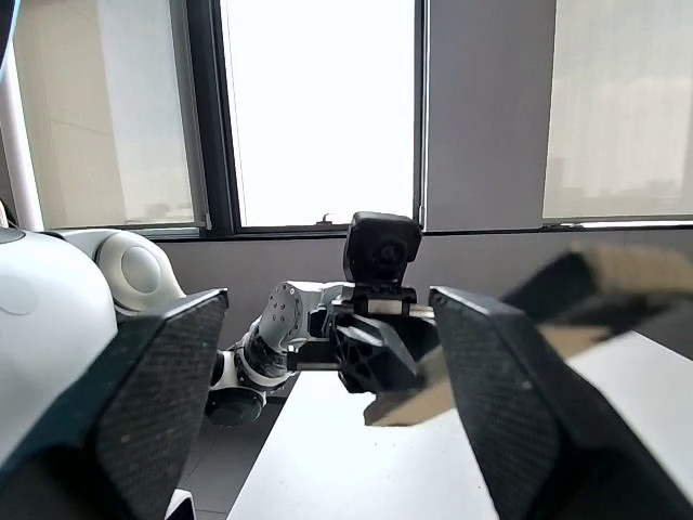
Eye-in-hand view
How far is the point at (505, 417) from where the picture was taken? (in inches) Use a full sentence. Seen from the camera, the point at (505, 417) lies at a depth of 2.6 inches.
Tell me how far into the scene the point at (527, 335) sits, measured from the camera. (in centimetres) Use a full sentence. Looking through the camera, the point at (527, 335) is about 6.7 centimetres away.
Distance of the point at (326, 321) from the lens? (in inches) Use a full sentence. The camera is separated from the point at (326, 321) by 8.5 inches.
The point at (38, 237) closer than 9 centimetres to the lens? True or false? false
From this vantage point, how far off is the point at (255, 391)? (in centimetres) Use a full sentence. In camera coordinates, the point at (255, 391) has a depth of 35.8 centimetres.
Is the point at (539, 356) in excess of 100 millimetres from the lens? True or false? false
